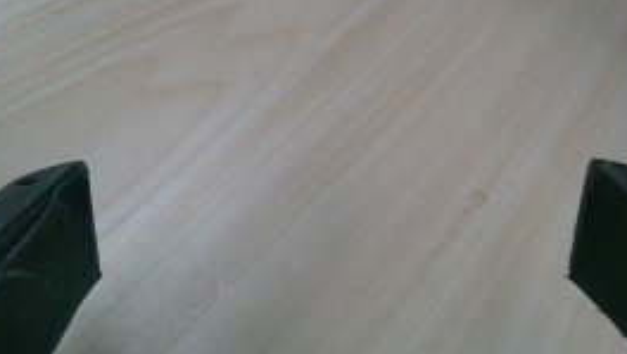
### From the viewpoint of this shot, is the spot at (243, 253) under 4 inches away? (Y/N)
N

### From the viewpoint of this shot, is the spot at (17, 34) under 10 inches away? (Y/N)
Y

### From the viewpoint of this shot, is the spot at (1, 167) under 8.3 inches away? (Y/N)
Y

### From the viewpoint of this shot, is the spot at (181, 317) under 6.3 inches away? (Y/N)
Y

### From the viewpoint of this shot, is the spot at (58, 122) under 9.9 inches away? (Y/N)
Y

